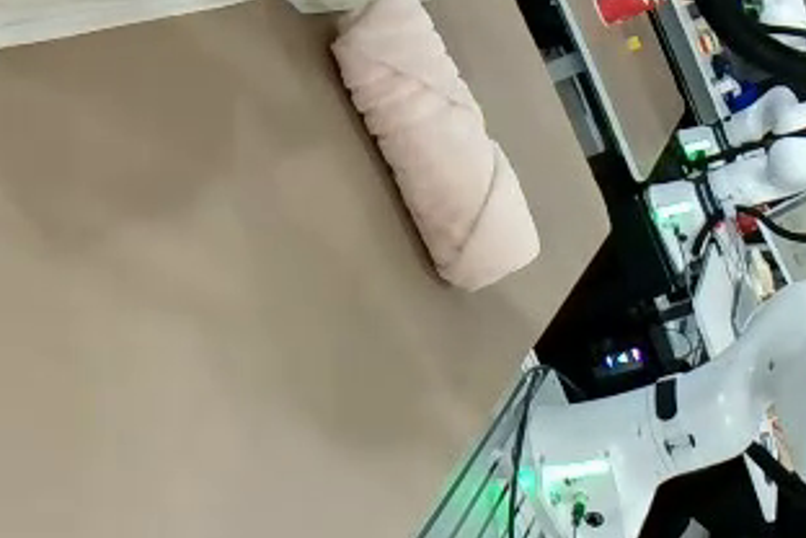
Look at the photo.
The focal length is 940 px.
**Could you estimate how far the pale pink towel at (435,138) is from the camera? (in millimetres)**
It's 625 mm away.

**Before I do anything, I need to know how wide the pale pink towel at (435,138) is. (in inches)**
Around 3.0 in, I'd say.

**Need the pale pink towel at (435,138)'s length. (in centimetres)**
My estimate is 20.9 cm.

